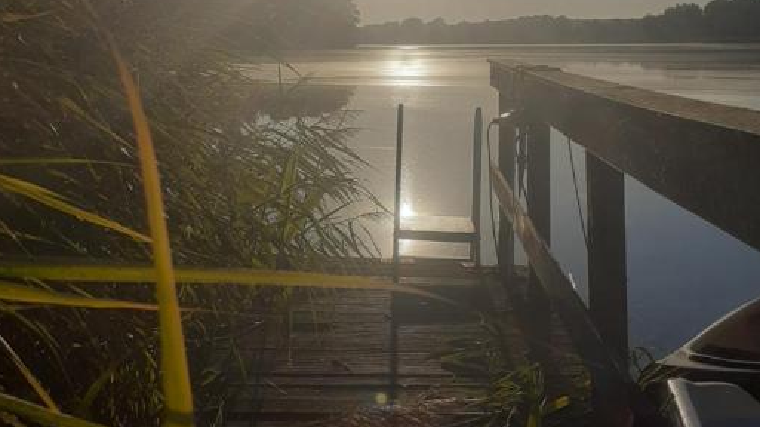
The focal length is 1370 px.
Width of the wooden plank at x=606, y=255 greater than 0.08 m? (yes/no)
Yes.
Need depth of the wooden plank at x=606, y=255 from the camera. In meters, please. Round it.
About 3.7 m.
